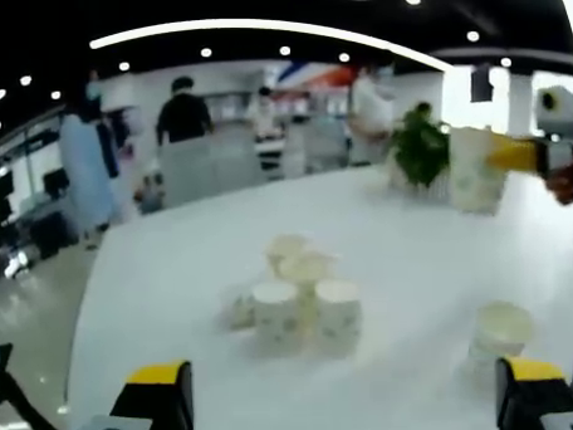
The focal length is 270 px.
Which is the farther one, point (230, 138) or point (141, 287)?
point (230, 138)

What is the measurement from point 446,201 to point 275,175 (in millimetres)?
2081

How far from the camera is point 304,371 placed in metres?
0.27

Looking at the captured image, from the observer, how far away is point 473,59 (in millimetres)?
3872

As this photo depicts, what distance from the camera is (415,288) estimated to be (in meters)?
0.39

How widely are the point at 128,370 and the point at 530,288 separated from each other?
2.216 feet

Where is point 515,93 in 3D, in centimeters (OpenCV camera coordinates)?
(422.6, -262.1, 338.2)

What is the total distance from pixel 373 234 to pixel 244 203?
50.3 cm

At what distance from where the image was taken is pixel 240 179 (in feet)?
3.93

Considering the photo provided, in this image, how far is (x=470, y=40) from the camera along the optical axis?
3304 mm

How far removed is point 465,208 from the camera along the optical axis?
20.6 cm

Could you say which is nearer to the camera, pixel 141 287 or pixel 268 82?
pixel 141 287

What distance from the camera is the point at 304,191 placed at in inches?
39.37

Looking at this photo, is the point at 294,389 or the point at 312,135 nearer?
the point at 294,389

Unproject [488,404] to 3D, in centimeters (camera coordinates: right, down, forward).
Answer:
(20.5, 19.7, 16.7)

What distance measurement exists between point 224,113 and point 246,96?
56.5cm

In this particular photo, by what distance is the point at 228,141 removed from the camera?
1.16 m

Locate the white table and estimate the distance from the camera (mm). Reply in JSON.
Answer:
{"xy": [411, 418], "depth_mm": 186}
